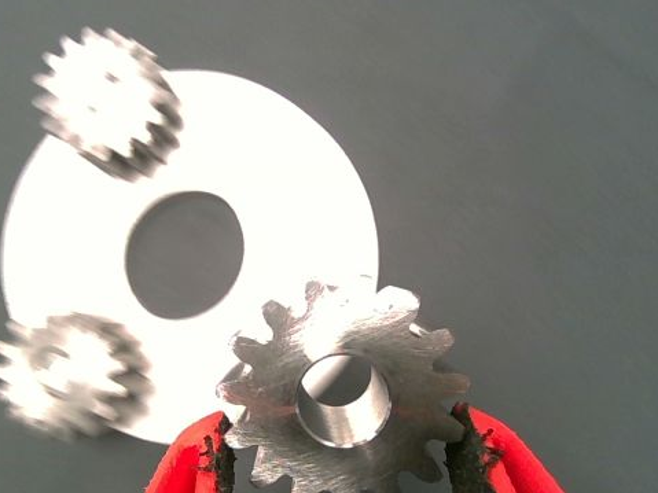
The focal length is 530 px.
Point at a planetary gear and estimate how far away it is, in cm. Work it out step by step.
Pixel: (72, 378)
Endpoints: (62, 316), (74, 433)
Apparent span = sqrt((74 - 62)^2 + (433 - 316)^2) = 118 px
Physical span: about 3.7 cm
Distance = focal length * physical span / apparent span = 530 * 3.7 / 118 = 16.6 cm
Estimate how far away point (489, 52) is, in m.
0.19
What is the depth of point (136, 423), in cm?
19.0
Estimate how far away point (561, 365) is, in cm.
18.6
